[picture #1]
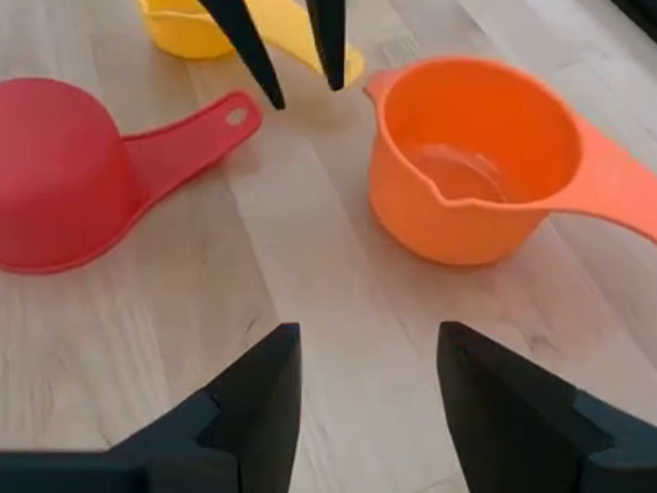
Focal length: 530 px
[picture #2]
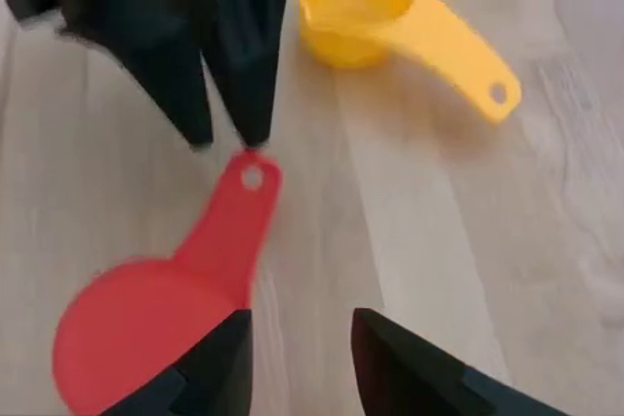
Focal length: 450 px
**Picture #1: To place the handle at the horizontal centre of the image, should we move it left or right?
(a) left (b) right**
a

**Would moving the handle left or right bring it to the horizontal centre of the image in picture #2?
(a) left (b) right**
a

